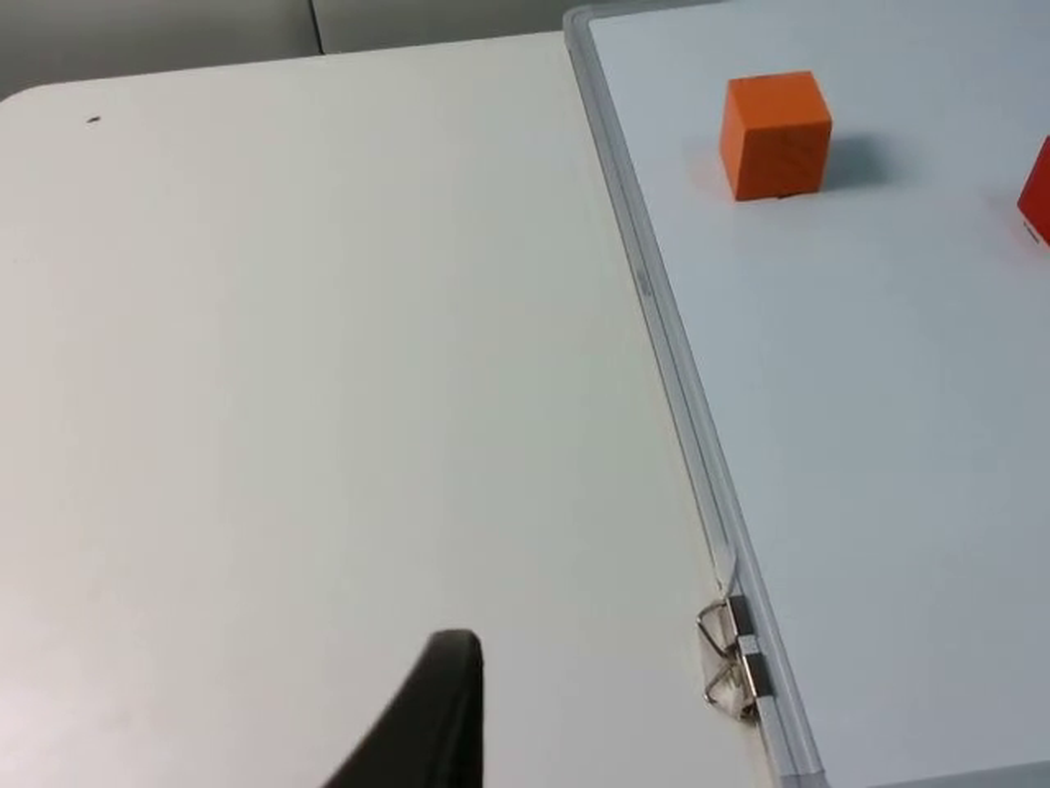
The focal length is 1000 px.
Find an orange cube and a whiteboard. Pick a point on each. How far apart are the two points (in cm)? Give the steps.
Orange cube: at (778, 119), depth ≈ 55.6 cm
Whiteboard: at (865, 319), depth ≈ 53.3 cm
Offset in the image plane ≈ 11.9 cm
Depth offset = 55.6 - 53.3 = 2.3 cm
Total distance = sqrt(offset in the image plane^2 + depth offset^2) = sqrt(11.9^2 + 2.3^2) = 12.1 cm
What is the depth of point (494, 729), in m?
0.41
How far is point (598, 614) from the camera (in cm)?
43.8
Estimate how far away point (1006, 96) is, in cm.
65.0
